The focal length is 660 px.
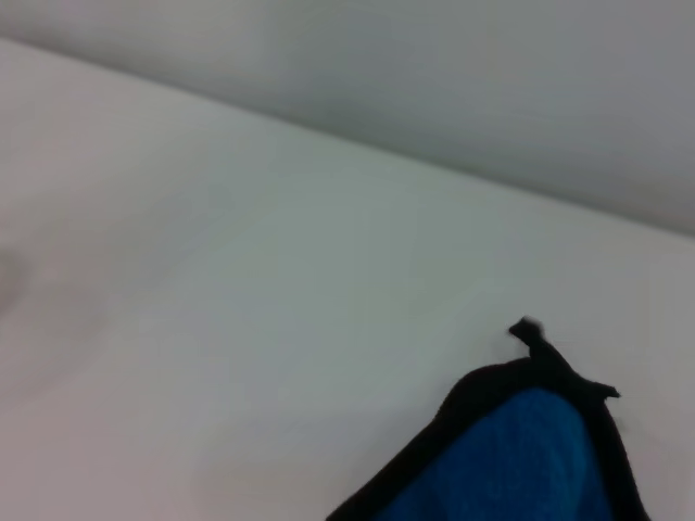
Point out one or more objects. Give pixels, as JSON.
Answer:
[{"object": "blue rag", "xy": [521, 457]}]

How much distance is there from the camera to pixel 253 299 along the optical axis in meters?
0.287

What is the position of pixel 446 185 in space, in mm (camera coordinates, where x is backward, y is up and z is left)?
(-346, 41, -48)

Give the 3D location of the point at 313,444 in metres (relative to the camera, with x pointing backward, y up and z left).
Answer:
(-0.232, -0.064, 0.015)

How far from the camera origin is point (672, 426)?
241mm

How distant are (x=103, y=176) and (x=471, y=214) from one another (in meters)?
0.209

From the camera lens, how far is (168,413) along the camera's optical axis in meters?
0.248

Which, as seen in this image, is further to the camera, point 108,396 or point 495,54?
point 495,54

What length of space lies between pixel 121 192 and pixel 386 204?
147 mm

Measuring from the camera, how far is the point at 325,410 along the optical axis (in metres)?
0.240

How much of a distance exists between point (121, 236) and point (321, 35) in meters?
0.181

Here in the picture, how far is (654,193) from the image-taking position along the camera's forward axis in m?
0.373

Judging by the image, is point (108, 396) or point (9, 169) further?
point (9, 169)

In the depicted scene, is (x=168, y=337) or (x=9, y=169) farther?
(x=9, y=169)

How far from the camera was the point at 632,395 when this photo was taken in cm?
25.3

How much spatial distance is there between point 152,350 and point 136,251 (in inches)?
2.69

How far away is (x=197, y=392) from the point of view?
0.833 ft

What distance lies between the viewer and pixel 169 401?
0.252 m
